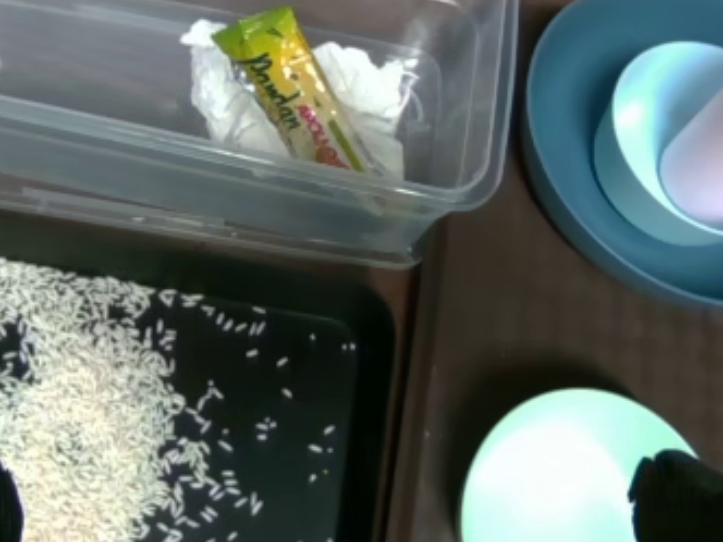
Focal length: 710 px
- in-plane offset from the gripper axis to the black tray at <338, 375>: 0.009 m to the right; 0.142 m down
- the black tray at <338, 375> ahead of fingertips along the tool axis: 0.217 m
